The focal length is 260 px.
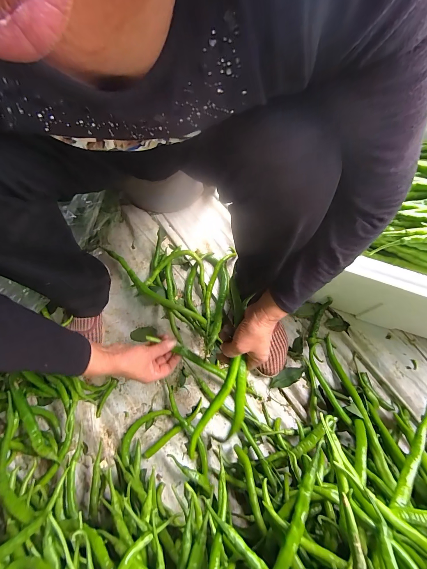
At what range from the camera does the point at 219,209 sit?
736mm

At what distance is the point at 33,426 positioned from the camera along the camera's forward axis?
466mm

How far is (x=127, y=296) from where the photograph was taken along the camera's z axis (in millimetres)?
615

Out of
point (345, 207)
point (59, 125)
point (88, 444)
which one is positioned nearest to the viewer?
point (59, 125)

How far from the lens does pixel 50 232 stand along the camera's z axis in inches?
12.70

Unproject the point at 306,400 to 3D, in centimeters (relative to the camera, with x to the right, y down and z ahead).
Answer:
(19.3, 24.2, 53.4)

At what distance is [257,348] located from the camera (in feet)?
1.270

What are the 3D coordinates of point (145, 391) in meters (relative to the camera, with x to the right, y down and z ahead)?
(-0.139, 0.219, 0.527)

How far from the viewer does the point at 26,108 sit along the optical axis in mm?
185

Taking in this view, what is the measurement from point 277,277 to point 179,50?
26.0 cm

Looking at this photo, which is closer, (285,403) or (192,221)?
(285,403)

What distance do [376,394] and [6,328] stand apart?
2.150 ft

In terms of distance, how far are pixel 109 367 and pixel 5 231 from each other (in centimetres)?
23.5

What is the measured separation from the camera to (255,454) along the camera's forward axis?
48.2 centimetres

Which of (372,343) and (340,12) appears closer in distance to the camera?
(340,12)

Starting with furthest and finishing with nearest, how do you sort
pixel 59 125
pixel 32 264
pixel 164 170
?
pixel 164 170 → pixel 32 264 → pixel 59 125

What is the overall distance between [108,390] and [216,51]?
0.556 meters

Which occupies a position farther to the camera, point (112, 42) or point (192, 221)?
point (192, 221)

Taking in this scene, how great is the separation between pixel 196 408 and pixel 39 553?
283mm

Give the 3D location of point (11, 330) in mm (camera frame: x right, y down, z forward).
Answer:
(-245, 56, 311)

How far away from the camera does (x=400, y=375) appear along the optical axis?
55.1 cm

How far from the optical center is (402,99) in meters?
0.173

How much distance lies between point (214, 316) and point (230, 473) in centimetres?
29.8
